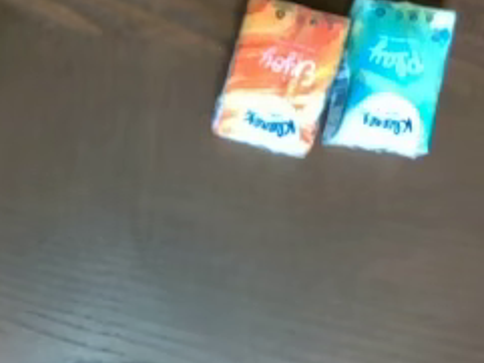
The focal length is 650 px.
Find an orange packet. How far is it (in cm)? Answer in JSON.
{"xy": [290, 47], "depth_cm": 33.0}
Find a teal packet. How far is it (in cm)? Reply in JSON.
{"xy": [382, 99], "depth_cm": 32.6}
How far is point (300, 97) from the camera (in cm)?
33.4
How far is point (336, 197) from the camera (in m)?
0.369
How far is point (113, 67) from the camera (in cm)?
36.6
